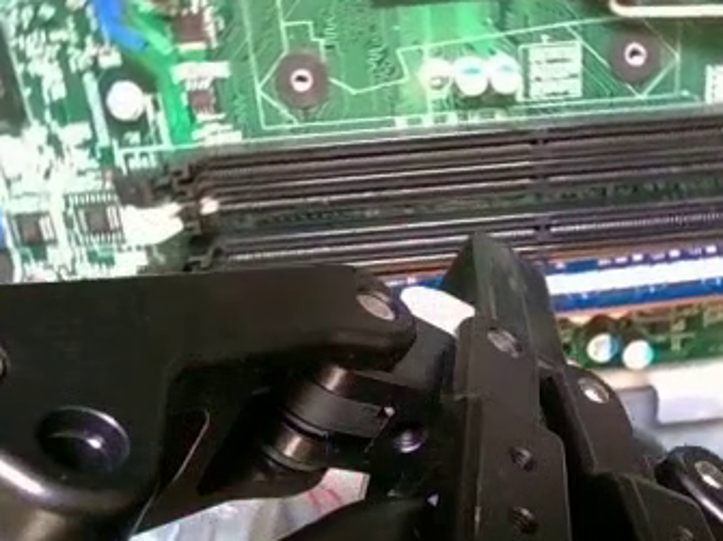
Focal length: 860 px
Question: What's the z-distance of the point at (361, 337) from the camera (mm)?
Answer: About 105 millimeters.

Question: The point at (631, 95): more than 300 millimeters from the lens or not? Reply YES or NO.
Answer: NO.

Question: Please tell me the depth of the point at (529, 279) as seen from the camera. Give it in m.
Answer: About 0.149 meters.

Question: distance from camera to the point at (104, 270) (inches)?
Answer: About 8.3 inches.

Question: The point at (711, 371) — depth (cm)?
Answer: About 22.2 centimeters.

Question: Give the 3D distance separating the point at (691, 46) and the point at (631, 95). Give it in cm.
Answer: About 1.7 centimeters.

